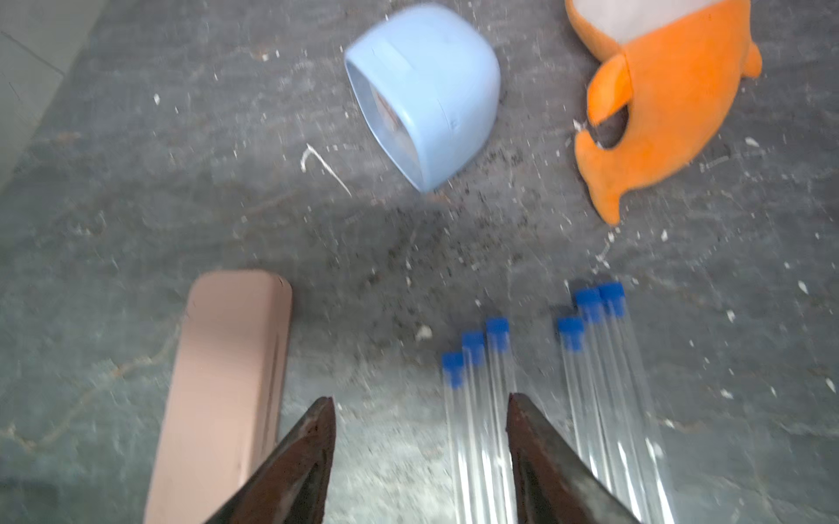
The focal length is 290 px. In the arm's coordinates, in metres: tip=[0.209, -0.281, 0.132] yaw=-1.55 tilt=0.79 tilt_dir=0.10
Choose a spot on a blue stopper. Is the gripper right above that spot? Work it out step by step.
Blue stopper: pixel (452, 359)
Spot straight below the gripper: (433, 381)
Gap right in the image ≈ 0.014 m
Gap up in the image ≈ 0.014 m
Image right, in the arm's axes = (cos(yaw), sin(yaw)) = (cos(-1.55), sin(-1.55)) = (0.021, -1.000)
Image up, in the arm's axes = (-sin(yaw), cos(yaw)) = (1.000, 0.021)
Move = gap right × image right + gap up × image up = 0.014 × (0.021, -1.000) + 0.014 × (1.000, 0.021) = (0.014, -0.014) m
New position = tip + move = (0.209, -0.281) + (0.014, -0.014) = (0.223, -0.295) m
Distance to move = √(0.014² + (-0.014)²) = 0.01980 m
Lined up (within 0.02 m)? 0.01980 < 0.02, so yes
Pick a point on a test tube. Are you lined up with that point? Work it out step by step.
Test tube: pixel (639, 399)
Spot straight below the gripper: (433, 381)
Gap right in the image ≈ 0.135 m
Gap up in the image ≈ -0.010 m
Image right, in the arm's axes = (cos(yaw), sin(yaw)) = (cos(-1.55), sin(-1.55)) = (0.021, -1.000)
Image up, in the arm's axes = (-sin(yaw), cos(yaw)) = (1.000, 0.021)
Move = gap right × image right + gap up × image up = 0.135 × (0.021, -1.000) + (-0.010) × (1.000, 0.021) = (-0.007, -0.135) m
New position = tip + move = (0.209, -0.281) + (-0.007, -0.135) = (0.202, -0.416) m
Distance to move = √((-0.007)² + (-0.135)²) = 0.135 m
Lined up (within 0.02 m)? 0.135 ≥ 0.02, so no
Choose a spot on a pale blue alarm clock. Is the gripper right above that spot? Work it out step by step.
Pale blue alarm clock: pixel (424, 71)
Spot straight below the gripper: (433, 381)
Gap right in the image ≈ 0.001 m
Gap up in the image ≈ 0.159 m
Image right, in the arm's axes = (cos(yaw), sin(yaw)) = (cos(-1.55), sin(-1.55)) = (0.021, -1.000)
Image up, in the arm's axes = (-sin(yaw), cos(yaw)) = (1.000, 0.021)
Move = gap right × image right + gap up × image up = 0.001 × (0.021, -1.000) + 0.159 × (1.000, 0.021) = (0.159, 0.002) m
New position = tip + move = (0.209, -0.281) + (0.159, 0.002) = (0.368, -0.279) m
Distance to move = √(0.159² + 0.002²) = 0.159 m
Lined up (within 0.02 m)? 0.159 ≥ 0.02, so no
